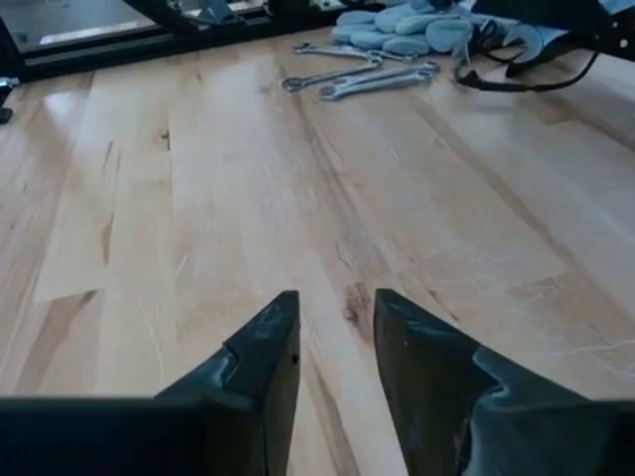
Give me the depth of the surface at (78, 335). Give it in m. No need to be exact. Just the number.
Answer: 0.23
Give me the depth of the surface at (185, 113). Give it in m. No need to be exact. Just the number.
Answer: 0.42
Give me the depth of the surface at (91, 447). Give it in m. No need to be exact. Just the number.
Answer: 0.04
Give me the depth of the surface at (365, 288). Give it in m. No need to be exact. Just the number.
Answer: 0.25
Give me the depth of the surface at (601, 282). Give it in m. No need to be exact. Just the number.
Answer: 0.24
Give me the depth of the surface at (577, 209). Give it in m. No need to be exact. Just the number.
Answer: 0.28
